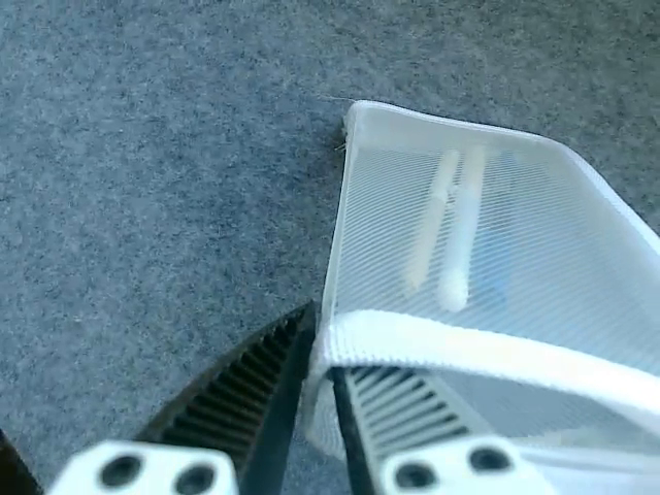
Measured from the camera, the farther of the spot at (x=523, y=476) and the spot at (x=262, y=142) is the spot at (x=262, y=142).
Measured from the camera, the farther of the spot at (x=366, y=141) and the spot at (x=409, y=367) is the spot at (x=366, y=141).
The direct distance between the spot at (x=523, y=476) and the spot at (x=409, y=367) works out to 3.6cm.
